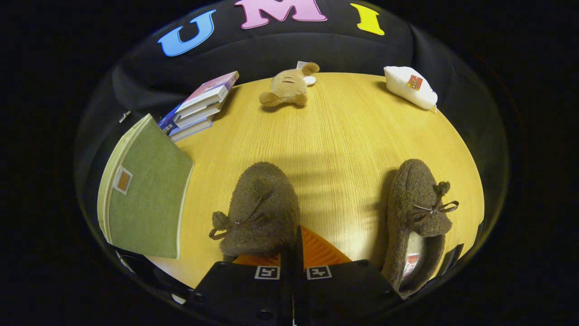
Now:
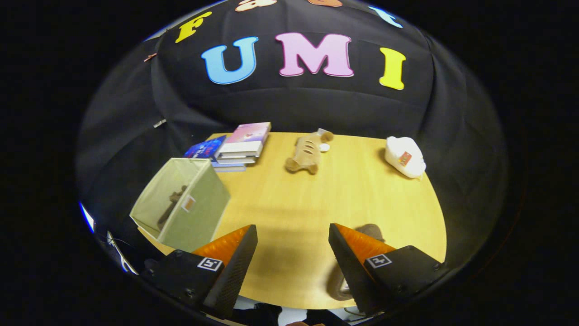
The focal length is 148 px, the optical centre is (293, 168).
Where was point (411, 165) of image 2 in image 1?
[423, 92]
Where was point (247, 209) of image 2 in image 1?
[215, 172]
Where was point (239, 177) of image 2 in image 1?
[204, 136]
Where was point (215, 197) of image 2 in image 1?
[167, 163]
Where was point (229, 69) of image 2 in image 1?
[185, 39]
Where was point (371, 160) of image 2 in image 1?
[373, 91]
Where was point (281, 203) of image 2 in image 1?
[261, 151]
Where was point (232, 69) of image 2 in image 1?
[188, 38]
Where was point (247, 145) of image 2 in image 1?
[208, 93]
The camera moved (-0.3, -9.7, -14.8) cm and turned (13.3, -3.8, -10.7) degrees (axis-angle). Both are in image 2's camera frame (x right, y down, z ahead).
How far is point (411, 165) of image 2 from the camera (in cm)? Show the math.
In image 1: (423, 92)
Lens distortion: too large to triangulate
Depth by eye: about 37.3 cm
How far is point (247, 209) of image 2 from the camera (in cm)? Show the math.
In image 1: (215, 172)
Lens distortion: too large to triangulate
Depth by eye: about 41.5 cm
